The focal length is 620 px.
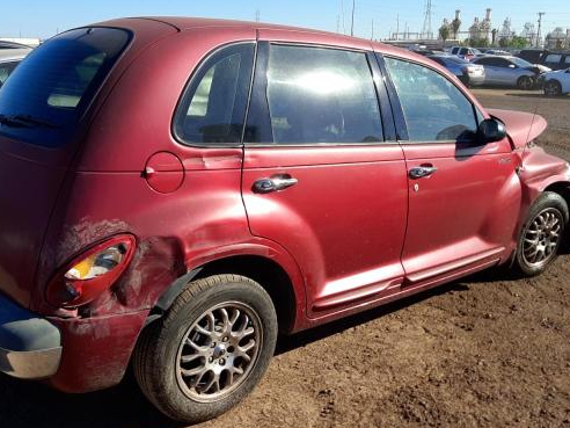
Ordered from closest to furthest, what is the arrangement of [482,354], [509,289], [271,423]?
[271,423] < [482,354] < [509,289]

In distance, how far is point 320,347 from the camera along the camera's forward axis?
12.4 ft

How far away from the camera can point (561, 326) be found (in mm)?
4175

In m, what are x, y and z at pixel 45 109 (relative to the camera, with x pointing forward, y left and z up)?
(2.88, 1.13, 0.49)

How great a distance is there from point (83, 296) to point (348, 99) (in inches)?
71.0

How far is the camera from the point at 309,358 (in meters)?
3.63

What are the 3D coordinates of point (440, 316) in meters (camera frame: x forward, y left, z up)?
(4.29, -1.05, -0.69)

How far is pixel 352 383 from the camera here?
338cm

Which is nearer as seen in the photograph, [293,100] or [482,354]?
[293,100]

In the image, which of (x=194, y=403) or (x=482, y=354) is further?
(x=482, y=354)

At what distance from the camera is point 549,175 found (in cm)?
476

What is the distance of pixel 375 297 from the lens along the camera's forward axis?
3633 millimetres

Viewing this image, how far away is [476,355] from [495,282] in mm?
1318

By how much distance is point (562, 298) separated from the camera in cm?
463

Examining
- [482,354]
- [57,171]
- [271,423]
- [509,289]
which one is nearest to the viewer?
[57,171]

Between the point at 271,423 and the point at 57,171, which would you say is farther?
the point at 271,423

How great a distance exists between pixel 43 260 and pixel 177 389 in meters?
0.84

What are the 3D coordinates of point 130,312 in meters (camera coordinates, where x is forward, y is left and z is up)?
(2.54, 0.64, -0.41)

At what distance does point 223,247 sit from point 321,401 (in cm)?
104

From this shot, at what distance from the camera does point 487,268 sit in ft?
14.9

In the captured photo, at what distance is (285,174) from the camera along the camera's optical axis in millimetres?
3015

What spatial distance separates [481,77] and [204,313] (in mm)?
28055

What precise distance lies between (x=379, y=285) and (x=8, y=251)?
6.59 ft
